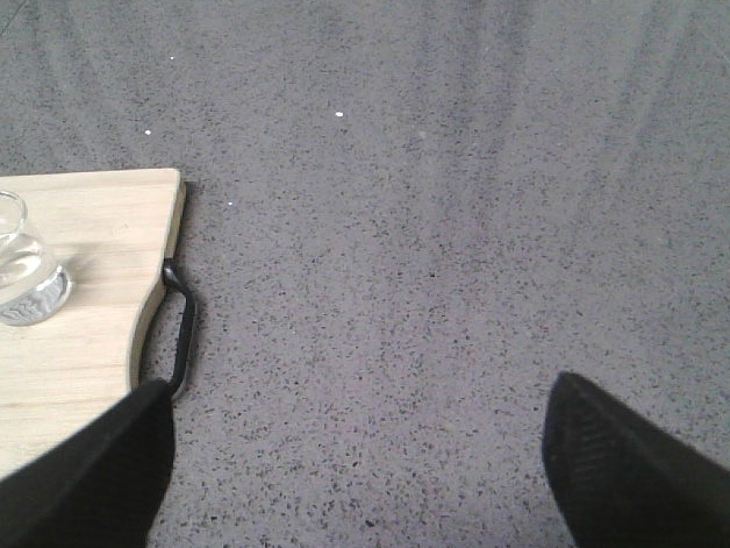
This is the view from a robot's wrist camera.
The black handle at <183, 333> appears at a camera distance of 13 in.
In this image, the spot at <535, 170> is behind the spot at <105, 401> by roughly 5 in.
In this photo, of the spot at <270, 518> and the spot at <247, 71>, the more distant one is the spot at <247, 71>.
Seen from the camera, the spot at <285, 274> lies at a depth of 14 in.
The spot at <303, 61> appears at a camera distance of 20 in.
From where the picture was taken, the spot at <123, 356> is about 12 in away.
